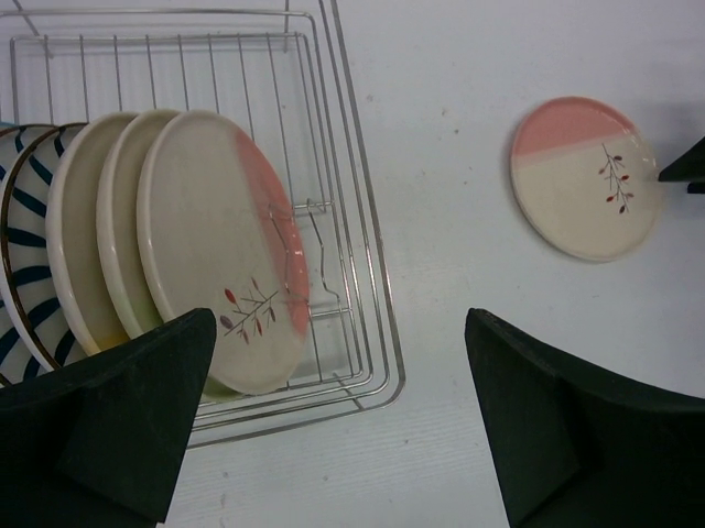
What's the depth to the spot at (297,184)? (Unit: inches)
17.6 inches
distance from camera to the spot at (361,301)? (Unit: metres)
0.440 metres
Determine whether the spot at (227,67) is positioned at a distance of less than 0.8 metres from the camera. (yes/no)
Yes
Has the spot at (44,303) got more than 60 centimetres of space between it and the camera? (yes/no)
No
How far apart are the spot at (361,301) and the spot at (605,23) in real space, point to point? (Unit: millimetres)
504 millimetres
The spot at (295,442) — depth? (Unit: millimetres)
405 millimetres
